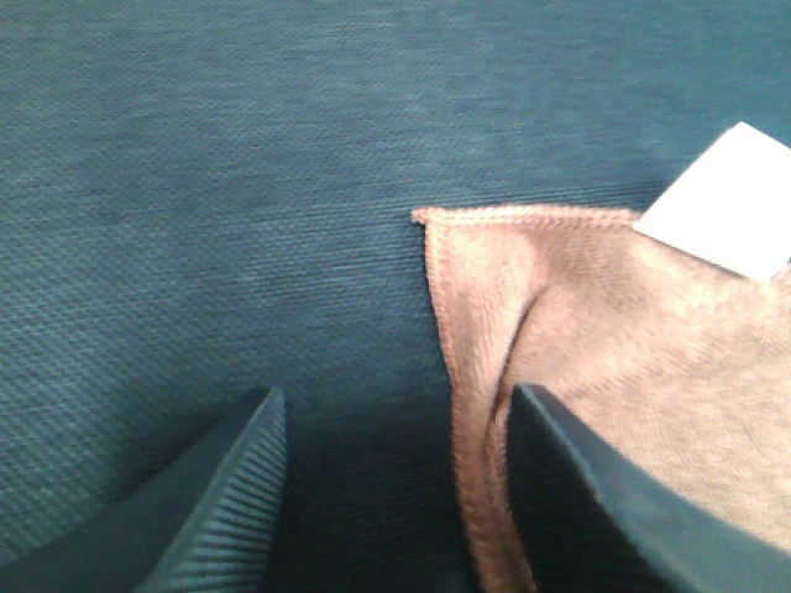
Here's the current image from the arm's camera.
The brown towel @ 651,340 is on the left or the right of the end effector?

right

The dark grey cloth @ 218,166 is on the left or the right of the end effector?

left

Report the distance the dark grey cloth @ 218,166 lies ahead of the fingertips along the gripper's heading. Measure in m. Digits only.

0.056

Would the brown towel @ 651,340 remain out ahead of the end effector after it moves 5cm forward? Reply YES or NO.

NO

